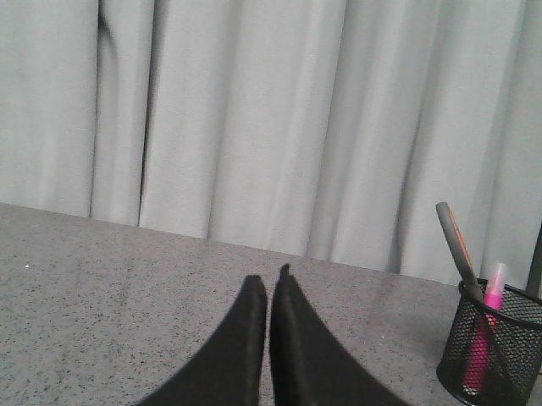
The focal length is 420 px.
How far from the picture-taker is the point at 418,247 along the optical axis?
2.184ft

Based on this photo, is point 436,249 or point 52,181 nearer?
point 52,181

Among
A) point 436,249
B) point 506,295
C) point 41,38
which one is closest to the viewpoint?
point 506,295

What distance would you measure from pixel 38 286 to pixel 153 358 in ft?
0.535

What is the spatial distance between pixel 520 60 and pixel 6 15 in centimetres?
72.7

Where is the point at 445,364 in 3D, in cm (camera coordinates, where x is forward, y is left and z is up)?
(41.0, -16.9, -17.3)

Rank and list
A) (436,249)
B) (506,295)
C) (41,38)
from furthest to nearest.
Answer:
1. (436,249)
2. (41,38)
3. (506,295)

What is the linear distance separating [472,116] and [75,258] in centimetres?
56.9

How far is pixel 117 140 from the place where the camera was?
0.600 metres

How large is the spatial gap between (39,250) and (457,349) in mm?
475

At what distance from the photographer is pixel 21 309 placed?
39.1 cm

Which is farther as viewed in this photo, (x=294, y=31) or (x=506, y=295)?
(x=294, y=31)

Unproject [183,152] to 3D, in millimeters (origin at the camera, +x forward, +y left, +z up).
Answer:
(604, 128, 49)

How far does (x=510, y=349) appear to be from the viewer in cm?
36.1

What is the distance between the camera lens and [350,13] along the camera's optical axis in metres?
0.603

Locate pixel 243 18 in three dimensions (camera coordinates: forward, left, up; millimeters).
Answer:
(597, 40, 239)

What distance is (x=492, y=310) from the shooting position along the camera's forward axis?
1.193 feet

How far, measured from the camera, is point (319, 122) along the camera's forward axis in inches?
23.85

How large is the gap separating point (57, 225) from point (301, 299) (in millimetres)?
582

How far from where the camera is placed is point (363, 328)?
482 millimetres

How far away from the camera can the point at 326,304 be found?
0.522 metres

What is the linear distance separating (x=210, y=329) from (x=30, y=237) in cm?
28.5

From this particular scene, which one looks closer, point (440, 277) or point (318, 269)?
point (318, 269)
